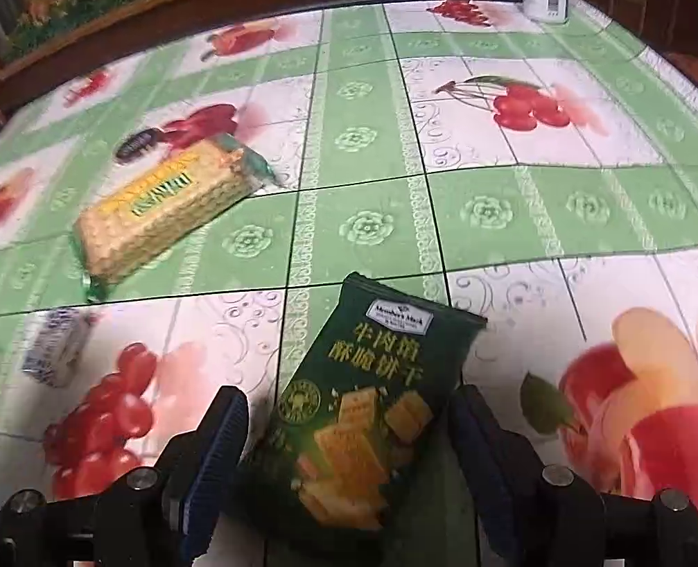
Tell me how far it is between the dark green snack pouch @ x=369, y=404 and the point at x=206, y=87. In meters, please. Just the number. 0.288
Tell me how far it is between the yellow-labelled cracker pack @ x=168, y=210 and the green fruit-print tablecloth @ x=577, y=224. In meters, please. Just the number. 0.179
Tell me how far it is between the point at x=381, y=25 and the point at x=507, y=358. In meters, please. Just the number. 0.319
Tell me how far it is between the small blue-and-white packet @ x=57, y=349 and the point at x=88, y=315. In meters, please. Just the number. 0.022
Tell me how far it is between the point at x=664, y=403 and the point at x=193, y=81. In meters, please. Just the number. 0.379
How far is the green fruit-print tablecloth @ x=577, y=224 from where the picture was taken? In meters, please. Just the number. 0.163
